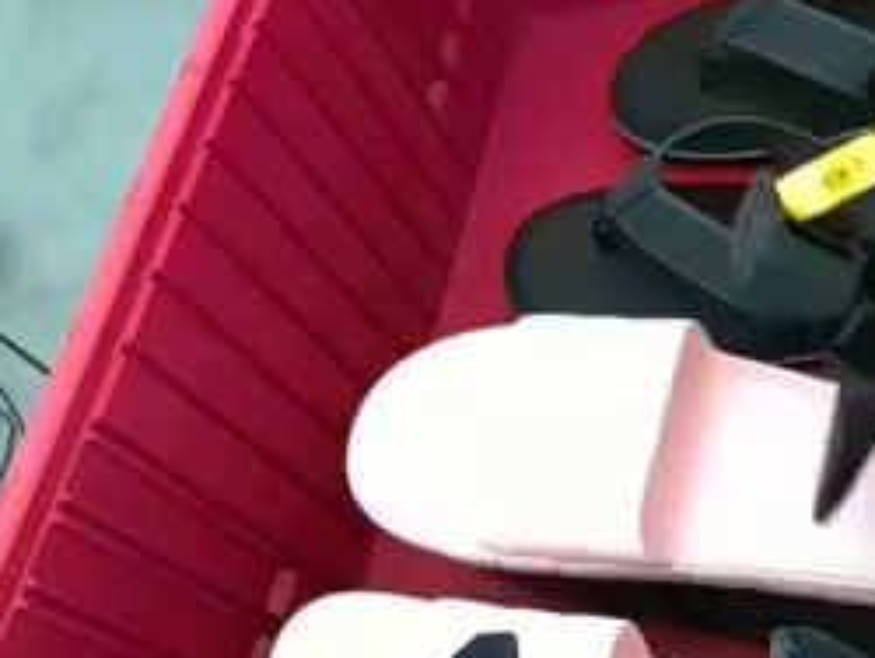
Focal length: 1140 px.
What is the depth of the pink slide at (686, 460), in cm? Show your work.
Physical size ≈ 9.9 cm
Edge pixels: (674, 583), (699, 332)
Size in the image = √((699 − 674)² + (583 − 332)²) = 252 px
Distance = focal length × physical size / size in the image = 1140 × 9.9 / 252 = 44.8 cm
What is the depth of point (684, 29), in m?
0.64
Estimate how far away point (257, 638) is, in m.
0.50
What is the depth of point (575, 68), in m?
0.67
